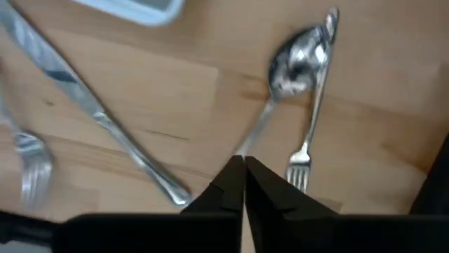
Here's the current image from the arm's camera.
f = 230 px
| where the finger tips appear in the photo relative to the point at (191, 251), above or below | above |
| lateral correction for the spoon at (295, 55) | right |
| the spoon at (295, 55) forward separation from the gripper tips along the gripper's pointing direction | 0.100m |
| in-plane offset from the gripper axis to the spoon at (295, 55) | 0.048m right; 0.045m up |
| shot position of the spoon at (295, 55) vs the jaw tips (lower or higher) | higher |
